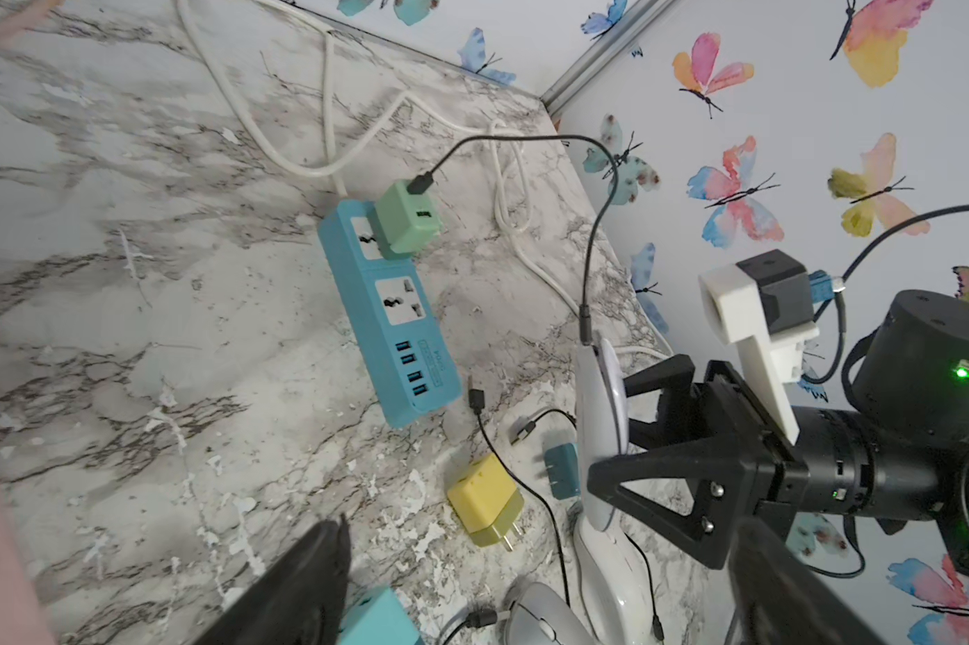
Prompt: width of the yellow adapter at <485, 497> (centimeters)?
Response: Something like 4.6 cm.

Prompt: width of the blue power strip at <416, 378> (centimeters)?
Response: Something like 5.6 cm.

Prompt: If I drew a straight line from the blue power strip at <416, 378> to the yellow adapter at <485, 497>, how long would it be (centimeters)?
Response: About 9.3 cm apart.

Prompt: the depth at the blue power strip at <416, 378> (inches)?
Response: Its depth is about 12.9 in.

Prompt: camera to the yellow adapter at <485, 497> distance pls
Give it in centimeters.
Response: Approximately 33.1 cm.

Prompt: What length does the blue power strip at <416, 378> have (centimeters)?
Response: I'd say 15.9 cm.

